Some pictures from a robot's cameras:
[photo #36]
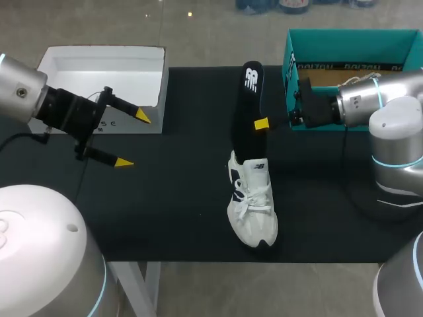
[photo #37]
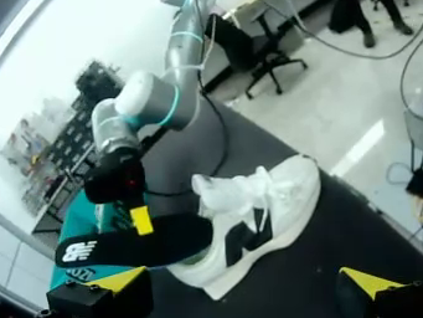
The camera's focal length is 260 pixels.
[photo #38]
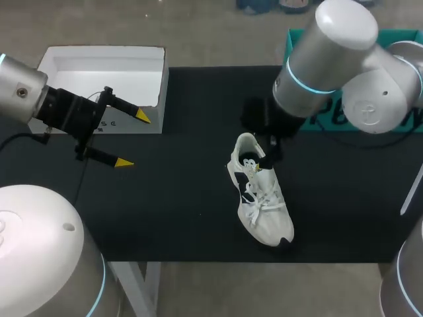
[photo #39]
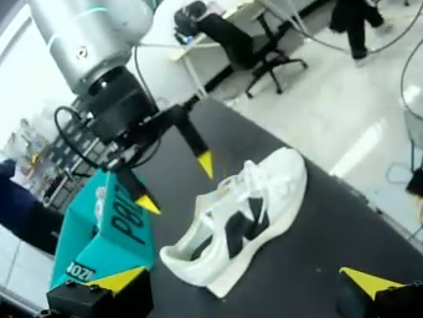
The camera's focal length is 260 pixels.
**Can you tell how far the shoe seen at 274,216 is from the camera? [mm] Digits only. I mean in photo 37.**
371

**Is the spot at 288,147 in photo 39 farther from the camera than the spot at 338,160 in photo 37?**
no

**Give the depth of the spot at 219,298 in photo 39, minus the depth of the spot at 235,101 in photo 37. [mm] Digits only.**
-2416

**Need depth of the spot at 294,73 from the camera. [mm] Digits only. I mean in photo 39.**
2365

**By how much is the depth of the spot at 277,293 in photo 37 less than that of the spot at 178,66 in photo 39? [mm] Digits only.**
2844

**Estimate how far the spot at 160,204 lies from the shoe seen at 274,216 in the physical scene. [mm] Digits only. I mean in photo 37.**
438

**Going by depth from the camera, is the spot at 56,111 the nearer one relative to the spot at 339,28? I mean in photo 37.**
no

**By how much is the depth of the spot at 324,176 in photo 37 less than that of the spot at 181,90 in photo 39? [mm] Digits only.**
2907

